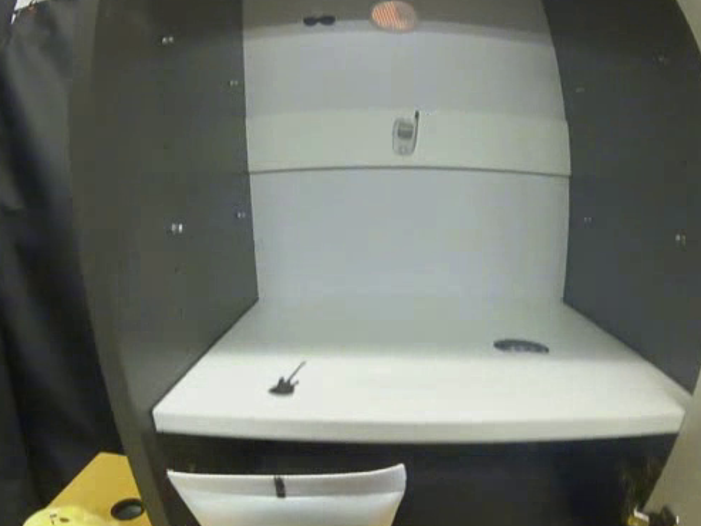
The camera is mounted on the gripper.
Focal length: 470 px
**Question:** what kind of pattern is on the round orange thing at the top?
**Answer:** stripes

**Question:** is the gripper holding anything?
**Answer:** nothing that can be seen

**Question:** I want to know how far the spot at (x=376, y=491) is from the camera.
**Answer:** 78 mm.

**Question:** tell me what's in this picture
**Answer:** a dark-sided unit with white surfaces inside, with a small black guitar shape, a phone-like shape, a dark oval and a few other small items on them, plus something yellow in the bottom left corner.

